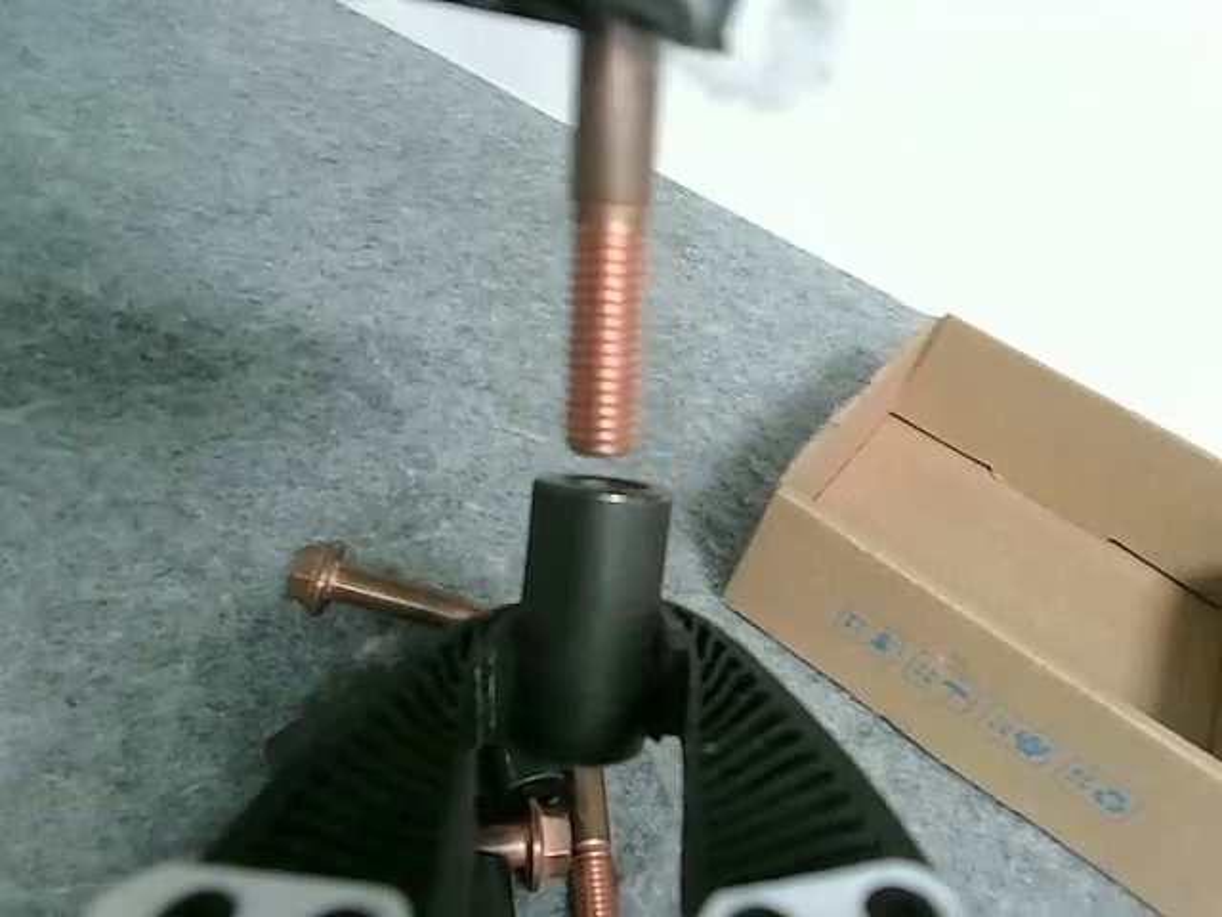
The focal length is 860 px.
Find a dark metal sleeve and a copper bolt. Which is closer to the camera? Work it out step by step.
Dark metal sleeve: at (587, 629), depth ≈ 11.6 cm
Copper bolt: at (617, 104), depth ≈ 9.0 cm
Depths: 9.0 < 11.6
Closer to the camera: copper bolt
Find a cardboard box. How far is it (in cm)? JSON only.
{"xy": [986, 549], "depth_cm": 31.6}
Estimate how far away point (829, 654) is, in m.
0.25
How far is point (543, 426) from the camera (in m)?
0.30
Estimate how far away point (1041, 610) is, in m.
0.30
